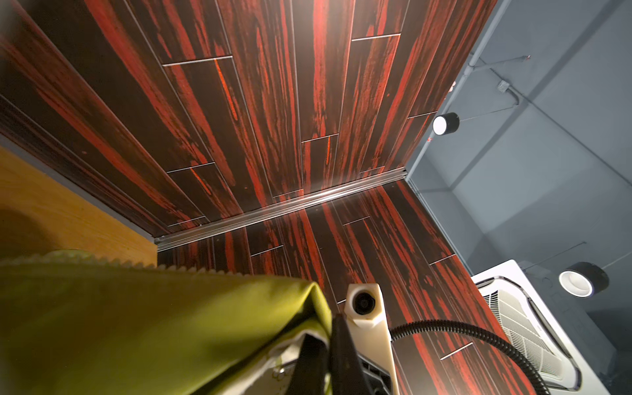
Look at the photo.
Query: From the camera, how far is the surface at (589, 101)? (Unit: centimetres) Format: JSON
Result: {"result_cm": 174.4}
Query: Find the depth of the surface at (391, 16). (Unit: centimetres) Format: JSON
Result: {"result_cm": 42.5}
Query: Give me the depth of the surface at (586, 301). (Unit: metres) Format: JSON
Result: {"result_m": 1.832}
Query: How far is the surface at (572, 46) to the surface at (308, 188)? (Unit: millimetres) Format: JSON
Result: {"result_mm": 2466}
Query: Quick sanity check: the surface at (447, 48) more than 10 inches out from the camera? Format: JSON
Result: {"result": true}
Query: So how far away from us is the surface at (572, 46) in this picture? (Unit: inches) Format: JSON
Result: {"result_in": 68.5}
